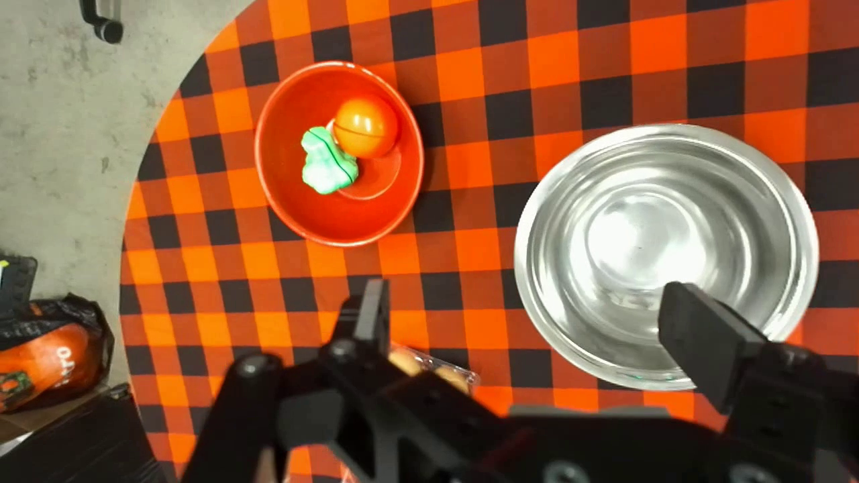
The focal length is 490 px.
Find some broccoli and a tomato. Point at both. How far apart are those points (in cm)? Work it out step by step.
Broccoli: at (328, 164), depth ≈ 44.5 cm
Tomato: at (366, 125), depth ≈ 43.1 cm
Offset in the image plane ≈ 4.8 cm
Depth offset = 44.5 - 43.1 = 1.4 cm
Straight-line distance = √(offset in the image plane² + depth offset²) = √(4.8² + 1.4²) = 5.0 cm
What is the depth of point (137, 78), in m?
1.36
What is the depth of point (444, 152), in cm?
46.1
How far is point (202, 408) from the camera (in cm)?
61.6
